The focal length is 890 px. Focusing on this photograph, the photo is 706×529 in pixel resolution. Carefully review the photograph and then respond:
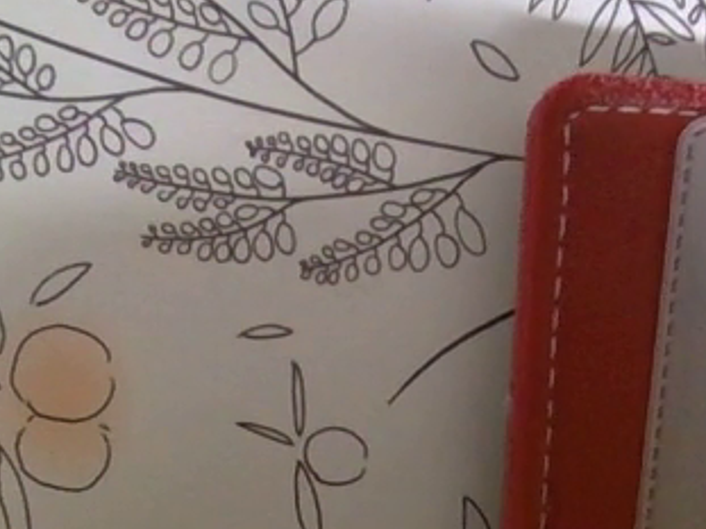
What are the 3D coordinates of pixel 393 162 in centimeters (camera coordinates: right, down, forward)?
(0.4, -1.0, 9.3)

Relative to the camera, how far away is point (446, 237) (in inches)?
3.67

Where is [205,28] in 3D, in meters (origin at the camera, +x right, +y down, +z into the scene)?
(-0.015, -0.023, 0.091)

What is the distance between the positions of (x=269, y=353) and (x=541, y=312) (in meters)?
0.028

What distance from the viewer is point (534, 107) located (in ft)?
0.294

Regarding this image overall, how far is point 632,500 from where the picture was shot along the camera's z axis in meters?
0.088

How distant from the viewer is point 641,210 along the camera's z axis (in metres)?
0.086

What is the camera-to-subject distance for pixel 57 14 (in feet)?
0.295

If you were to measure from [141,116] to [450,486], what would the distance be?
1.97 inches

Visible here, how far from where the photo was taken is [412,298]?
93mm

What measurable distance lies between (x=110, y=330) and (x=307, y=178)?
26mm

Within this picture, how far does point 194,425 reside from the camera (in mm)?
92

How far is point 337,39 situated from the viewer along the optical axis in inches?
3.62

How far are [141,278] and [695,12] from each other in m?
0.064

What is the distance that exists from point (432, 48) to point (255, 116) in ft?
0.064

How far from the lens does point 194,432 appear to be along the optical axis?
0.092 m

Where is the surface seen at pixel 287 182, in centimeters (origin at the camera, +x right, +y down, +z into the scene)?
(-0.7, -0.8, 9.2)
